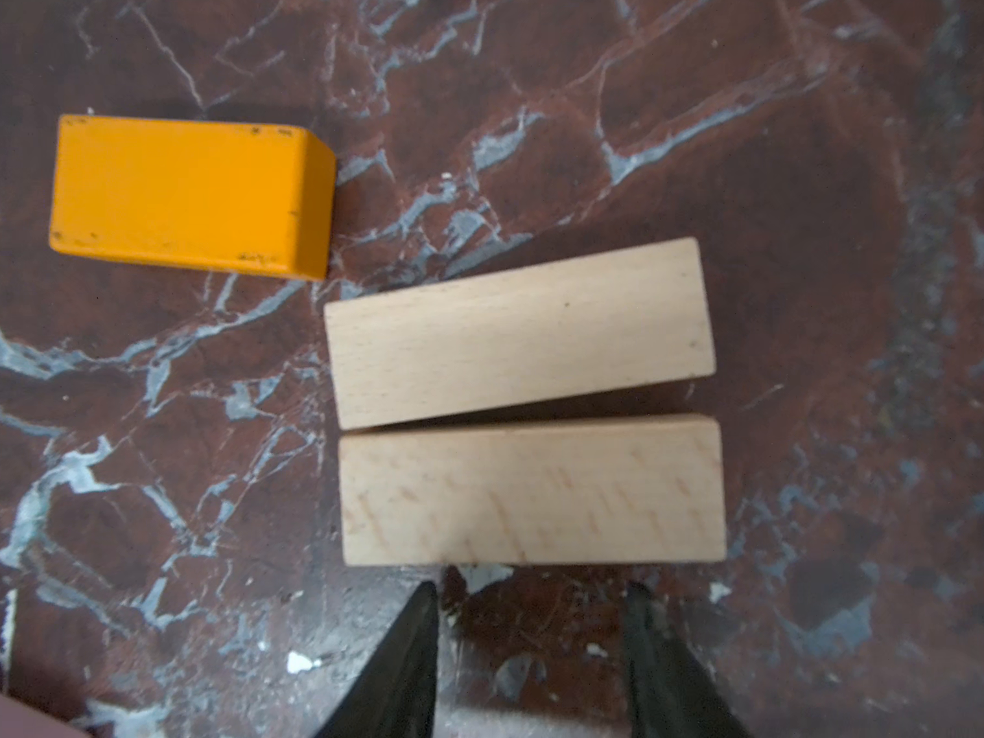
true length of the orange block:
0.060m
